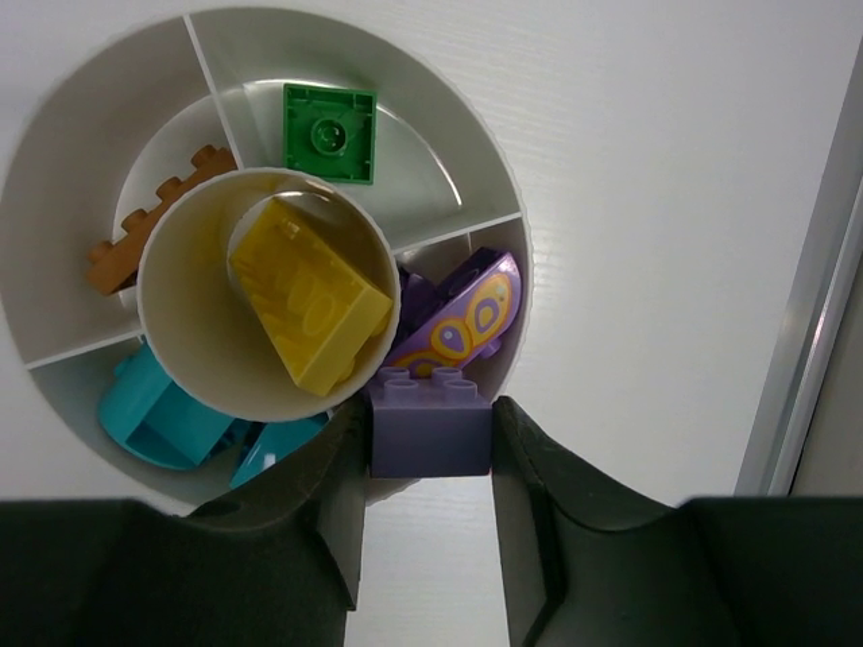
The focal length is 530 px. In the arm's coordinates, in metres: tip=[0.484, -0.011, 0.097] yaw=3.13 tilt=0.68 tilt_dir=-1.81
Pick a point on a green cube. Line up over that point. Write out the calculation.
Green cube: pixel (328, 121)
Going straight down, the gripper lands at: (431, 410)
Error right in the picture ~ -0.025 m
Error up in the picture ~ 0.086 m
Picture right, in the arm's axes = (cos(yaw), sin(yaw)) = (cos(3.13), sin(3.13)) = (-1.000, 0.012)
Picture up, in the arm's axes = (-sin(yaw), cos(yaw)) = (-0.012, -1.000)
Move = error right * picture right + error up * picture up = -0.025 * (-1.000, 0.012) + 0.086 * (-0.012, -1.000) = (0.024, -0.086) m
New position = tip + move = (0.484, -0.011) + (0.024, -0.086) = (0.508, -0.097) m
Distance to move = sqrt(0.024**2 + (-0.086)**2) = 0.089 m
Lined up before moving (within 0.02 m)? 0.089 >= 0.02, so no
